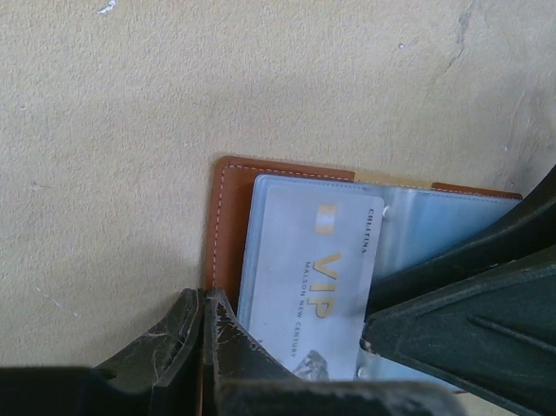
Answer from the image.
Suppose the picture is rotated 360 degrees. Which side of the gripper would the credit card at 315,219 then be on, left or right?
Right
After mirroring the image top-to-bottom, on which side of the gripper, right or left, would the credit card at 315,219 sit?
Right
